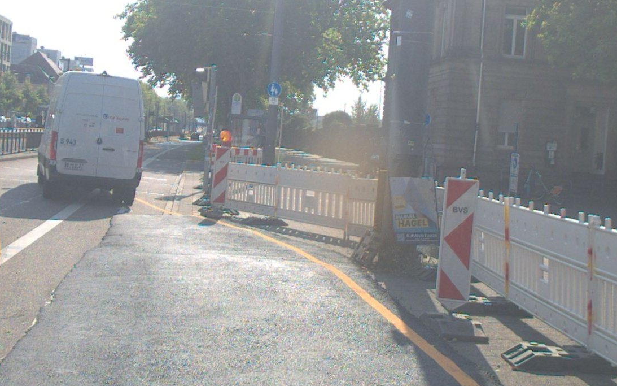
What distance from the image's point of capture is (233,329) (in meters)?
7.37

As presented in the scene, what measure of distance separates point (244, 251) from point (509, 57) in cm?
3077

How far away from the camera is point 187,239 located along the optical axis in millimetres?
13604

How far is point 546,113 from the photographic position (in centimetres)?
4083

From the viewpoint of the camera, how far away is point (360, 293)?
9286mm

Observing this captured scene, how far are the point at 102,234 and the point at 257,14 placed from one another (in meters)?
44.3

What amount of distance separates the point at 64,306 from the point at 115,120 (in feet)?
33.2

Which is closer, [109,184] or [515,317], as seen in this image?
[515,317]

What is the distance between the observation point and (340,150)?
74.8 m

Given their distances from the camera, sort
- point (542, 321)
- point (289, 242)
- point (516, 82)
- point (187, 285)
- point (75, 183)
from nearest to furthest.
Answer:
point (542, 321)
point (187, 285)
point (289, 242)
point (75, 183)
point (516, 82)

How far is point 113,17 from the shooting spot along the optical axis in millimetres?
59865

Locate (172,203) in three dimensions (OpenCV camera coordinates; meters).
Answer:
(-3.22, 0.25, 21.49)

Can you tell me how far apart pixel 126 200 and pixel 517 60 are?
1011 inches

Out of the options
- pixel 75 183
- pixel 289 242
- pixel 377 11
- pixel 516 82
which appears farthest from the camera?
pixel 377 11

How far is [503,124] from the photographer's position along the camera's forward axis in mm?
41034

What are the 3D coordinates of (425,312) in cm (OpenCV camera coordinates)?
(112, 109, 892)

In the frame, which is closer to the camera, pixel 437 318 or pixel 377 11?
pixel 437 318

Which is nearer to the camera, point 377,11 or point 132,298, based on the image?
point 132,298

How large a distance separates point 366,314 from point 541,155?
34.4 meters

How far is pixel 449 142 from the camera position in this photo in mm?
40544

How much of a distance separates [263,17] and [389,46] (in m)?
8.24

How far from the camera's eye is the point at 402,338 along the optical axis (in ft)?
25.7

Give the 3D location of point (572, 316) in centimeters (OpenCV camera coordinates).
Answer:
(217, 96, 772)
